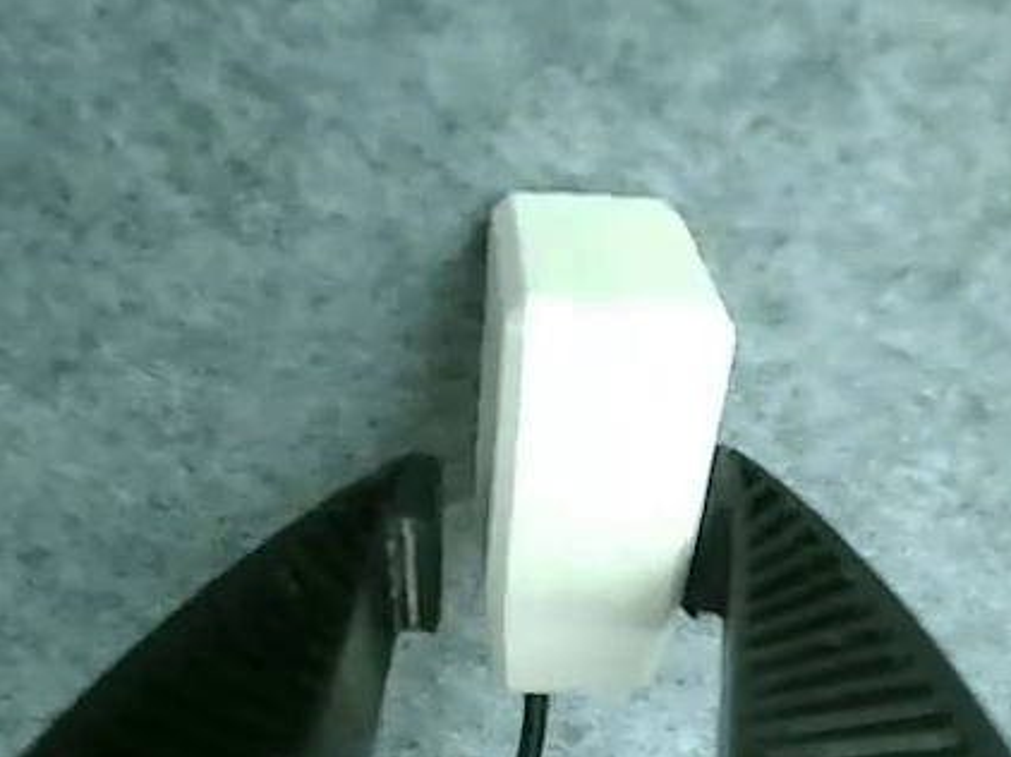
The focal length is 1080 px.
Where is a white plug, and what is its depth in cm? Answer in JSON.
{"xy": [607, 384], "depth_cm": 9.9}
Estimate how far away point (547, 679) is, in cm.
11.9
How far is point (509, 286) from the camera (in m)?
0.10
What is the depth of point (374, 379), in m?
0.14
